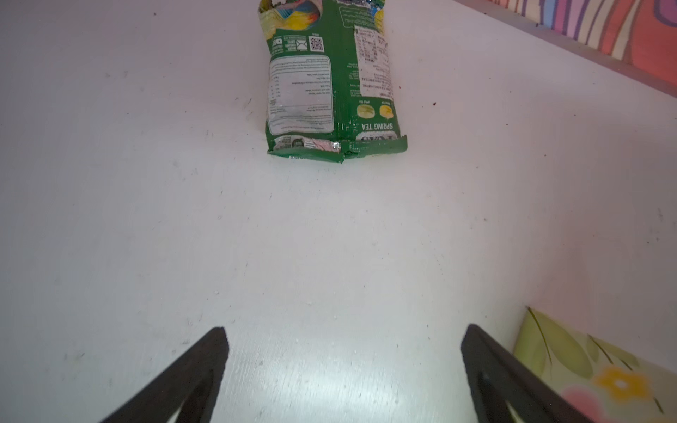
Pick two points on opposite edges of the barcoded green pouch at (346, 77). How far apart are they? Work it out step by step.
Physical span: about 11.2 cm
Edge pixels: (269, 83), (390, 75)
Span in the image = sqrt((390 - 269)^2 + (83 - 75)^2) = 121 px
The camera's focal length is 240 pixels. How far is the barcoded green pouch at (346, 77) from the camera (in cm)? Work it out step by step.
Distance from the camera = focal length * physical span / span in the image = 240 * 11.2 / 121 = 22.2 cm
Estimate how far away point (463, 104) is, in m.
0.269
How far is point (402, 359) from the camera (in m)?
0.246
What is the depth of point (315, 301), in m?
0.232
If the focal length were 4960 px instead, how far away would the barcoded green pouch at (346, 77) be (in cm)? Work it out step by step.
Distance from the camera = focal length * physical span / span in the image = 4960 * 11.2 / 121 = 459.1 cm
